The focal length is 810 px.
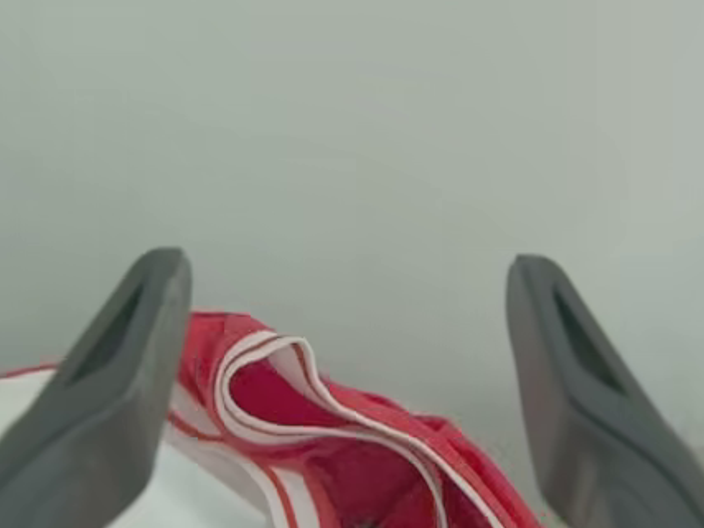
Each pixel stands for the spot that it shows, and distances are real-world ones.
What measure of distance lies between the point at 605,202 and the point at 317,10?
35.0cm

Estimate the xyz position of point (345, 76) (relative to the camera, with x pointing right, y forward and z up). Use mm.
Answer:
(-6, 605, 143)

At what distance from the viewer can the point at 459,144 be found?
67.0 cm

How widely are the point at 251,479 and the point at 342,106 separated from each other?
1.430ft

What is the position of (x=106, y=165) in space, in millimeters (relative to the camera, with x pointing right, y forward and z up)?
(-179, 579, 72)

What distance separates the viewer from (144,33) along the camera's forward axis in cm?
53.8

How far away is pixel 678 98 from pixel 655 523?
728 millimetres

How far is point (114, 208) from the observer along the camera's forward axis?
1.961 ft

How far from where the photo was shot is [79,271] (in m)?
0.617

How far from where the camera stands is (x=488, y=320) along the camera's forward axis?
791 millimetres

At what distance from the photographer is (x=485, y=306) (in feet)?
2.559

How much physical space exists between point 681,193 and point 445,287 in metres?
0.259

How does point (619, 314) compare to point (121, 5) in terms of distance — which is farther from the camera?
point (619, 314)

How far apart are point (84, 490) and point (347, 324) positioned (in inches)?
25.91

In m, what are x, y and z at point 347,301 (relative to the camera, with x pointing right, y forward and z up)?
(-0.005, 0.721, -0.032)

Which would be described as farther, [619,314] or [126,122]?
[619,314]

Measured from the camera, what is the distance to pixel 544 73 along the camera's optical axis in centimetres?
66.2

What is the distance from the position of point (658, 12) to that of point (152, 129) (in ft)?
1.404

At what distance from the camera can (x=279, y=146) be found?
24.33 inches

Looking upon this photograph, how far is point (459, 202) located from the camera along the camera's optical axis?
70.2cm
